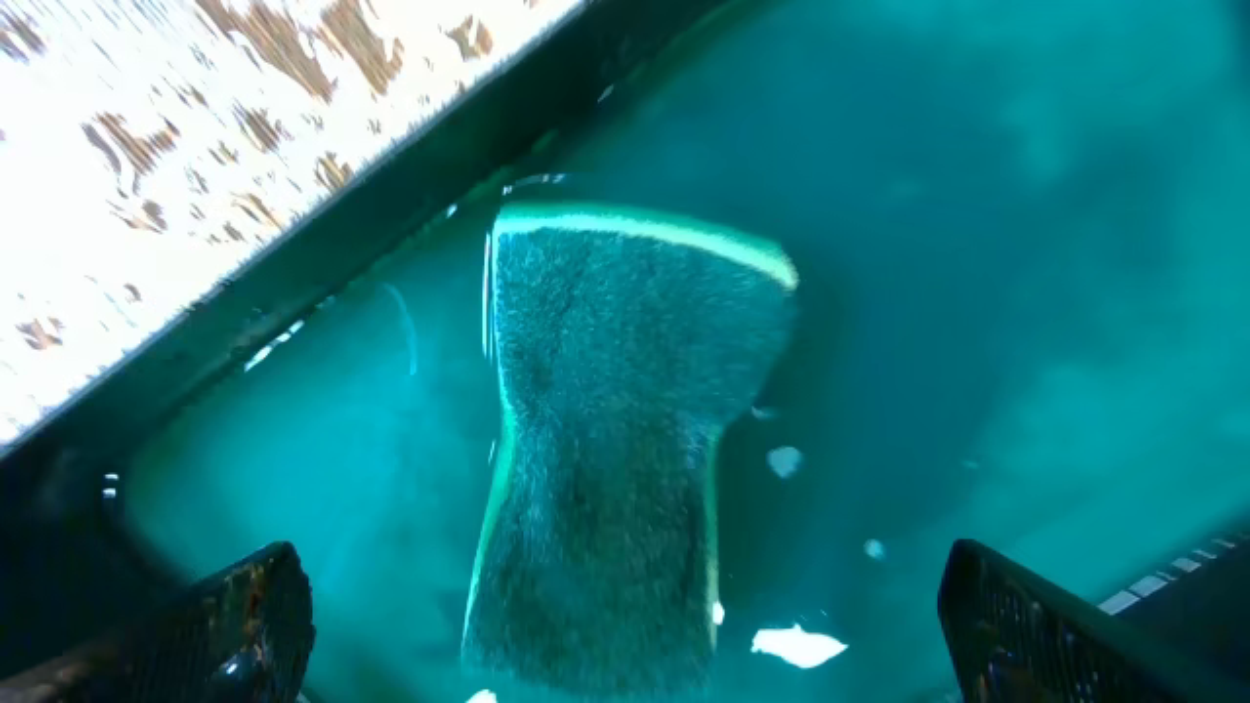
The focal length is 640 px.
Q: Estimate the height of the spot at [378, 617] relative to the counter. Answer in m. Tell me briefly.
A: Measured up from the counter, the spot at [378, 617] is at 0.000 metres.
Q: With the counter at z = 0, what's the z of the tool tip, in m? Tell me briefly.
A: The fingertips are 0.049 metres off the counter.
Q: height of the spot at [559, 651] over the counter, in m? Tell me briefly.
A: Measured up from the counter, the spot at [559, 651] is at 0.021 metres.
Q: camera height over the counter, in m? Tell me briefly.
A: The lens's height over the counter is 0.133 metres.
